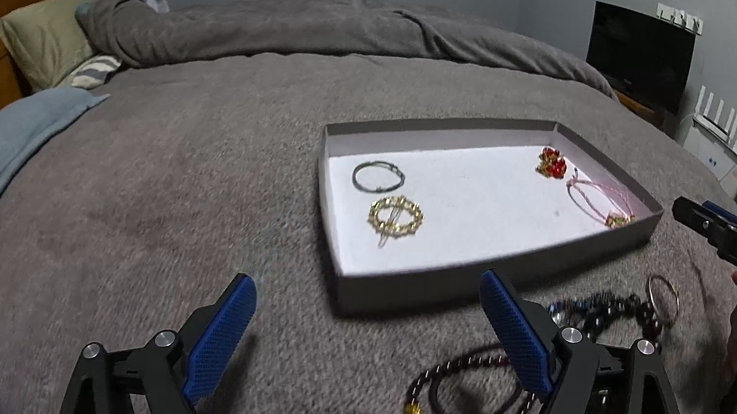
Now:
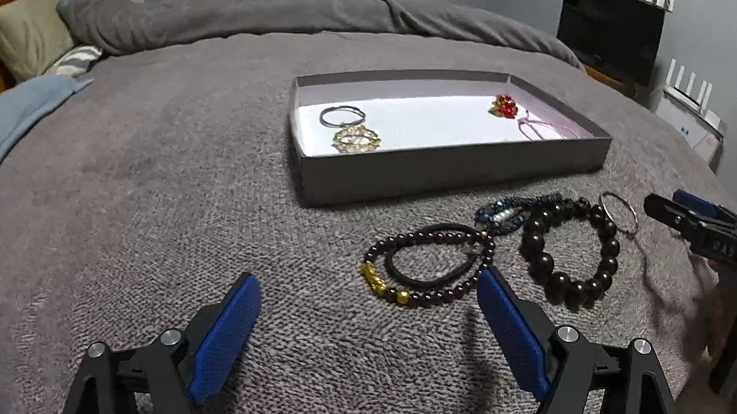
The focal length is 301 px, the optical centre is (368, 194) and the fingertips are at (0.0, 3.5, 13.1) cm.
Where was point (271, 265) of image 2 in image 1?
[305, 409]
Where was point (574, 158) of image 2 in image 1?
[626, 240]
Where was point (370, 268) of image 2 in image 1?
[415, 412]
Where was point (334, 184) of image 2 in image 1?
[374, 300]
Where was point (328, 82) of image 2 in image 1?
[361, 131]
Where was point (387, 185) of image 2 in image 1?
[434, 296]
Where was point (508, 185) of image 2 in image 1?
[560, 278]
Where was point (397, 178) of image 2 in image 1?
[444, 289]
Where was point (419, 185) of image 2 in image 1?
[469, 292]
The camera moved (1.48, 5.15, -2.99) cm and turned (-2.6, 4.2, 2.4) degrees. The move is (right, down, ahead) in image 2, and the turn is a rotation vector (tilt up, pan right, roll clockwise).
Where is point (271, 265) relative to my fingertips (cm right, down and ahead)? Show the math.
Match in image 1: (305, 409)
Lens distortion: too large to triangulate
Depth by eye ≈ 13.6 cm
Right of the camera ≈ -4.7 cm
Down from the camera ≈ 3.4 cm
From the fingertips = (right, down, depth) − fingertips = (-4.7, 3.4, 13.6) − (0.0, 3.5, 13.1) = (-4.7, -0.1, 0.5) cm
Is that point where the fingertips would close? maybe
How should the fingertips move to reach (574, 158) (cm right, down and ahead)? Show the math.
Match in image 1: (626, 240)
Lens distortion: too large to triangulate
Depth by eye ≈ 21.8 cm
Right of the camera ≈ 18.0 cm
Down from the camera ≈ -3.1 cm
From the fingertips = (right, down, depth) − fingertips = (18.0, -3.1, 21.8) − (0.0, 3.5, 13.1) = (18.0, -6.6, 8.7) cm
Is that point where the fingertips would close? no
